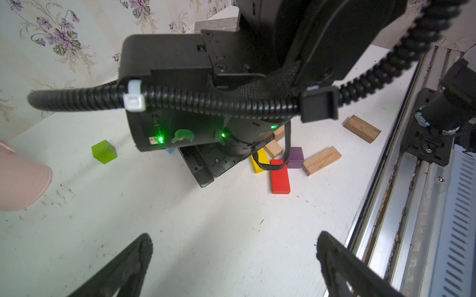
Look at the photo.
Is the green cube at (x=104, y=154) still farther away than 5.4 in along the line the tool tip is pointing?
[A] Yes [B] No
A

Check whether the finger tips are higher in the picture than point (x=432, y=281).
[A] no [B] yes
B

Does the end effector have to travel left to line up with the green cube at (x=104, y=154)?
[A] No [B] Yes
B

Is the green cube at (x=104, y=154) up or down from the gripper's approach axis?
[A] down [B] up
A

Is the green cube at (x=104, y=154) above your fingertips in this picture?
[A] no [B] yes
B

